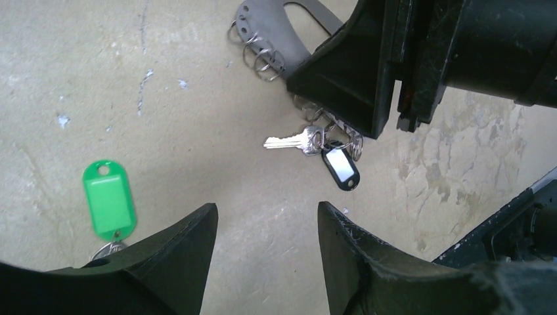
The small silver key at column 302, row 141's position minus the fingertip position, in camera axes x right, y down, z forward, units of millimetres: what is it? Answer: (24, -40, 80)
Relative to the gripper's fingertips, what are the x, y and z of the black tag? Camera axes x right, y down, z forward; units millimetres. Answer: (55, -23, 89)
